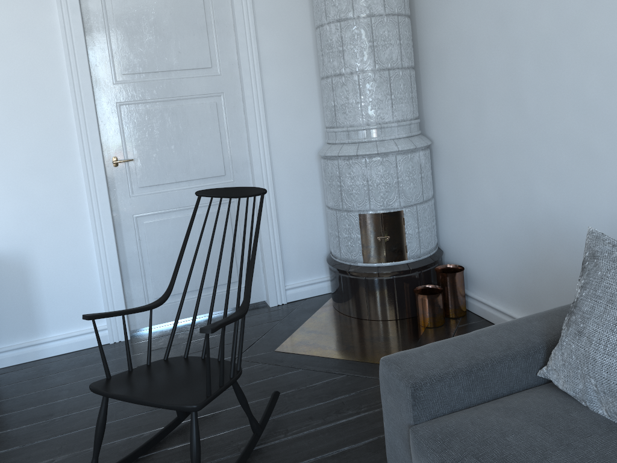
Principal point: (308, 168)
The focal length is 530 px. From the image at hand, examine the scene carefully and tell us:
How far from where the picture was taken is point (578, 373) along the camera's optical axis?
5.01ft

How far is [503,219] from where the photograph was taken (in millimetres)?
2858

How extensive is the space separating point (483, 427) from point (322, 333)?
5.63 ft

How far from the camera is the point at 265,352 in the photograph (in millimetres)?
2980

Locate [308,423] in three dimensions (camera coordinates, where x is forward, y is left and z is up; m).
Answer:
(2.27, 0.00, -1.09)

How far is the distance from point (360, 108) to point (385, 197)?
21.6 inches

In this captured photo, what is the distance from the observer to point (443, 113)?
3.25 m

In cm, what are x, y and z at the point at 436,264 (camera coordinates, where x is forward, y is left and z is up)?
(333, -80, -60)

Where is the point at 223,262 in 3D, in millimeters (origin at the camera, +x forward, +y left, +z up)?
(3611, 580, -642)

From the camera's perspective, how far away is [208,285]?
359cm

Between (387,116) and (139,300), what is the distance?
1975 millimetres

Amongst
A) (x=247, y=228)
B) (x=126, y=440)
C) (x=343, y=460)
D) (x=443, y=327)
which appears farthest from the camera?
(x=247, y=228)

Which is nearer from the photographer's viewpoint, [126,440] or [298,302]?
[126,440]

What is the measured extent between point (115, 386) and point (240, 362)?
469mm

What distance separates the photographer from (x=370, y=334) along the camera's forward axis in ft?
10.0

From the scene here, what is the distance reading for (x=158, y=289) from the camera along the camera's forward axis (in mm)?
3482

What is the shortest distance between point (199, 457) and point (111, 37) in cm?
248

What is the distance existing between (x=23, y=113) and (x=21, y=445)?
1.77 m

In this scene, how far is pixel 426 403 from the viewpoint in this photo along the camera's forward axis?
160 cm

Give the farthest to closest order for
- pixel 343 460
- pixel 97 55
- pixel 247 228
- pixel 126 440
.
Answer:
pixel 247 228 → pixel 97 55 → pixel 126 440 → pixel 343 460

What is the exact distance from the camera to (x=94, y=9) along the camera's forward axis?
323cm

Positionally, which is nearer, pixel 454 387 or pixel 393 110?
pixel 454 387

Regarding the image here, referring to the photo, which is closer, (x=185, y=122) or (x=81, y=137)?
(x=81, y=137)
